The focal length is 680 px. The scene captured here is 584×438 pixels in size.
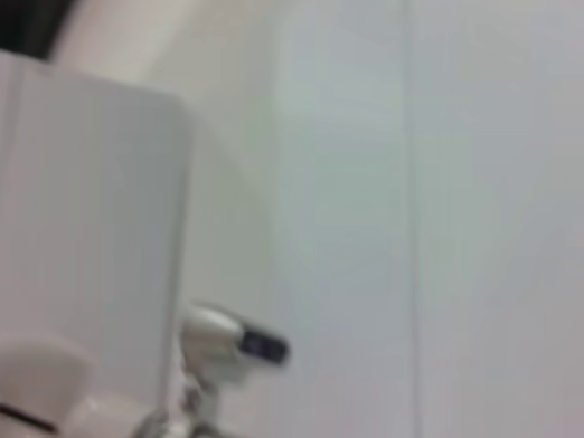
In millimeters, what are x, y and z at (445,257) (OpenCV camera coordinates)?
(168, 42, 733)

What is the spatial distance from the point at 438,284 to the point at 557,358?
0.568 ft

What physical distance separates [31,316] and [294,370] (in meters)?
0.63

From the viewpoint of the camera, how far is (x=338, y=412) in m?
0.86

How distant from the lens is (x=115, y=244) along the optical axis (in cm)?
143.5

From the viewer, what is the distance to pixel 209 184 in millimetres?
1381

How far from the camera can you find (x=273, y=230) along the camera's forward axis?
110.3cm

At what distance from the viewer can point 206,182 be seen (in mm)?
1402

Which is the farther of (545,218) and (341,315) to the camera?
(341,315)

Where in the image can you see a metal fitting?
(220, 346)

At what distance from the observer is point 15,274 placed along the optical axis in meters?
1.34

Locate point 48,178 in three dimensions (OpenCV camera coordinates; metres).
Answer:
(-0.493, -0.083, 1.410)

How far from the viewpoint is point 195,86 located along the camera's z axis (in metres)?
1.56

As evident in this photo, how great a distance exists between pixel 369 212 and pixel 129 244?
0.73 metres

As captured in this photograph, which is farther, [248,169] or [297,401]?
[248,169]

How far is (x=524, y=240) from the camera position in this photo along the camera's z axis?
64.1cm

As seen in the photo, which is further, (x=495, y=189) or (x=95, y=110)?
(x=95, y=110)

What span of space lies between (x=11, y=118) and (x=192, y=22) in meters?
0.49
